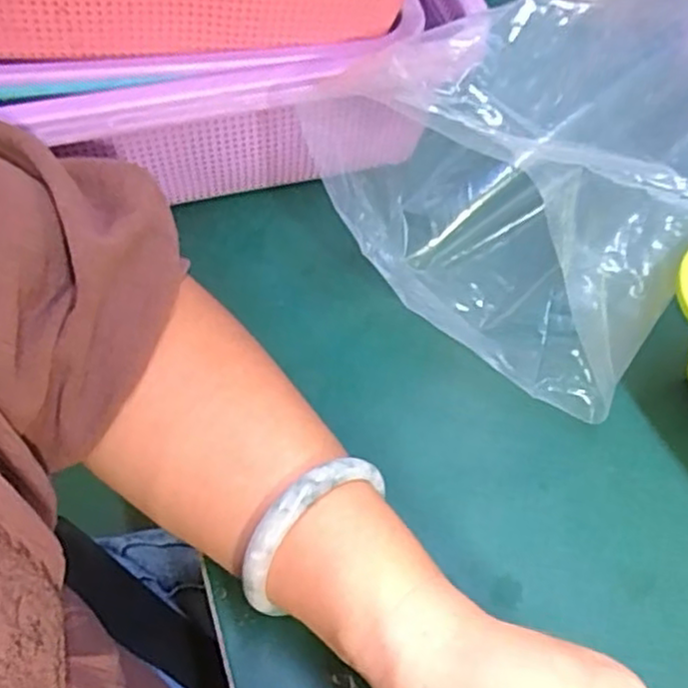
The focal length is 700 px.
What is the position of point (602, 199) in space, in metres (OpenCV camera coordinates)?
(0.107, -0.056, 0.298)

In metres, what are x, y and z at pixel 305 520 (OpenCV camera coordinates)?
(-0.013, 0.063, 0.236)

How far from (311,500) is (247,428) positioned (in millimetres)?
38

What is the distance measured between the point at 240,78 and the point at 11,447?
201 millimetres

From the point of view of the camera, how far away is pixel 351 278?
0.391 m

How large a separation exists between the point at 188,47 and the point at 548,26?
6.62 inches

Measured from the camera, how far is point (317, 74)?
13.98 inches

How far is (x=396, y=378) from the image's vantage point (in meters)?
0.353

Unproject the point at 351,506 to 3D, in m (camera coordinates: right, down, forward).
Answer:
(0.003, 0.060, 0.242)

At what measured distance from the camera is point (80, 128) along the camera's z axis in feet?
1.105

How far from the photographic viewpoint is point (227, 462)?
251mm

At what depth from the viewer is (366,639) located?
0.212 metres

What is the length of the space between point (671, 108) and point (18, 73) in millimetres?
329

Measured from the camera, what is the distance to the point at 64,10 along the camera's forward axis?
322mm

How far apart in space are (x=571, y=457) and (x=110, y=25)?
285mm

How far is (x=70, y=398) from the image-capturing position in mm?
262

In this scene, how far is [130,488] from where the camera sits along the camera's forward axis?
0.276 metres

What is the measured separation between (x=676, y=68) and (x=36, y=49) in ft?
1.042
